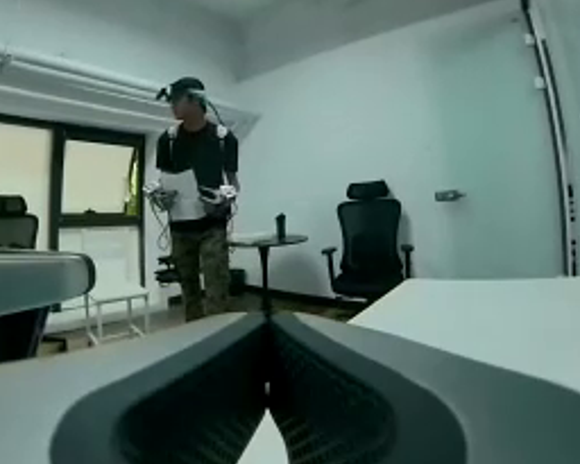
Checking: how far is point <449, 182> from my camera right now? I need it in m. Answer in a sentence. Measured from the camera, point <449, 182> is 2.50 meters away.
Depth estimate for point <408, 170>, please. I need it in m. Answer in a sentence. From where the picture was taken, point <408, 170> is about 2.69 meters away.
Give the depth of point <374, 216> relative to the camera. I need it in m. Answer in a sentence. The camera is separated from point <374, 216> by 2.72 meters.
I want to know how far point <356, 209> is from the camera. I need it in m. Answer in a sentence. The estimated depth of point <356, 209> from the camera is 2.78 meters.
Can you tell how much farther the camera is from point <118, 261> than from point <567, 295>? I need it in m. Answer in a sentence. The front-to-back separation from point <567, 295> back to point <118, 261> is 1.94 meters.
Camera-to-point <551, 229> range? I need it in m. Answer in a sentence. The camera is separated from point <551, 229> by 2.10 meters.
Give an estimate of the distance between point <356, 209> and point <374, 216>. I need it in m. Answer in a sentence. The actual distance between point <356, 209> and point <374, 216> is close to 0.16 meters.
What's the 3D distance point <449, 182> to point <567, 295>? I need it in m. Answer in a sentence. Measured in 3D, the distance from point <449, 182> to point <567, 295> is 1.95 meters.
